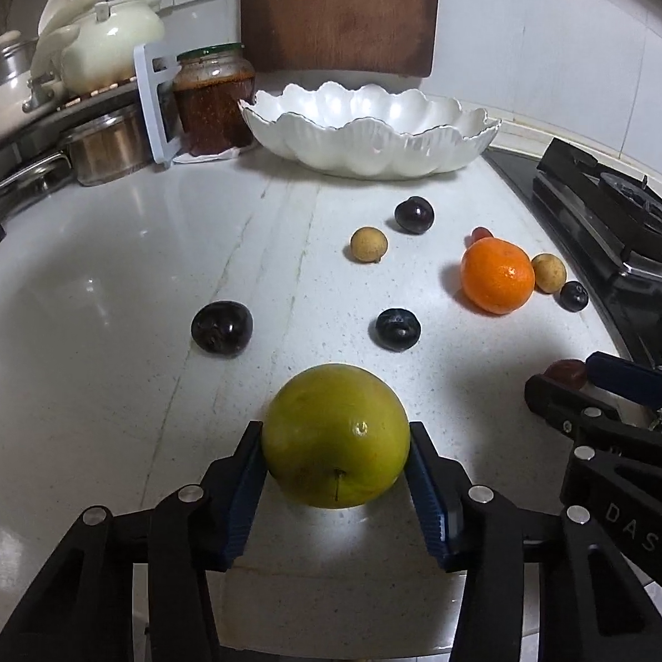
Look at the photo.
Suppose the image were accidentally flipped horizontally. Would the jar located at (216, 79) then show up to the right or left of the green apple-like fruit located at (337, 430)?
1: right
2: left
1
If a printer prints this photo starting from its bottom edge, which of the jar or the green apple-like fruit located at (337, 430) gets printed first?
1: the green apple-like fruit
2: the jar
1
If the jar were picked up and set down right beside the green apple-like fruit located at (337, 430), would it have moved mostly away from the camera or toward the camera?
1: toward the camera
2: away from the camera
1
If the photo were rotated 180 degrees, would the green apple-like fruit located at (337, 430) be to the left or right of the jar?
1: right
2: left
2
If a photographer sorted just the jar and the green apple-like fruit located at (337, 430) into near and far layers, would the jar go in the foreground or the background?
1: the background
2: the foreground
1
